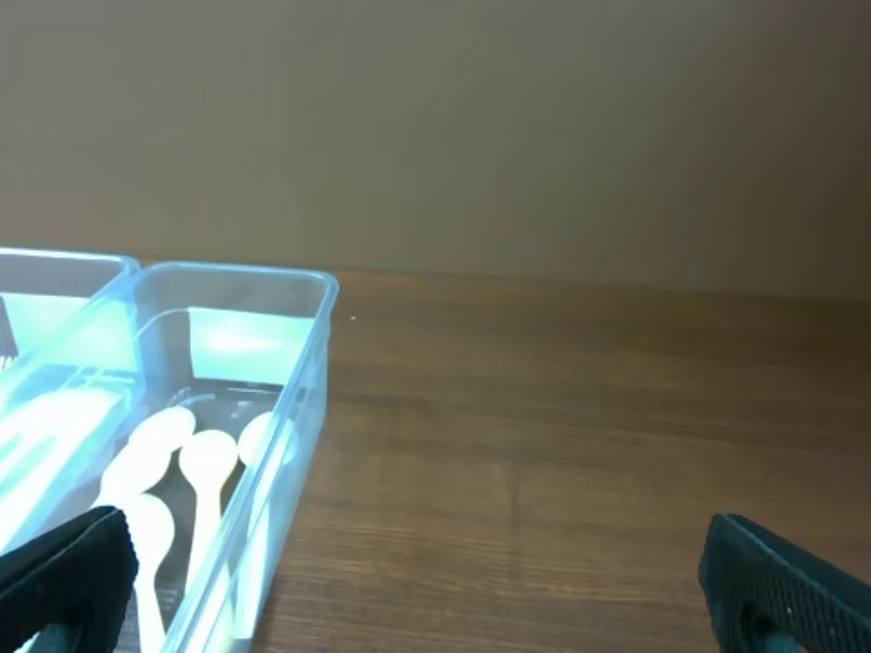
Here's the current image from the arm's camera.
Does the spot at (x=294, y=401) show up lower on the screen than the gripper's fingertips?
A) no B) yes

A) no

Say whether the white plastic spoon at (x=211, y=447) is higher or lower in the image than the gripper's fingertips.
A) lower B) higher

B) higher

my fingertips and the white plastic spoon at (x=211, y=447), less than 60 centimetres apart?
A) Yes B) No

A) Yes

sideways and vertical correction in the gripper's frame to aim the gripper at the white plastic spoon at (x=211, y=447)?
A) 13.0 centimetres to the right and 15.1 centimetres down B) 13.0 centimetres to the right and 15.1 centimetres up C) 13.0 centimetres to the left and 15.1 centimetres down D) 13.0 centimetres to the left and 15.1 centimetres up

C) 13.0 centimetres to the left and 15.1 centimetres down

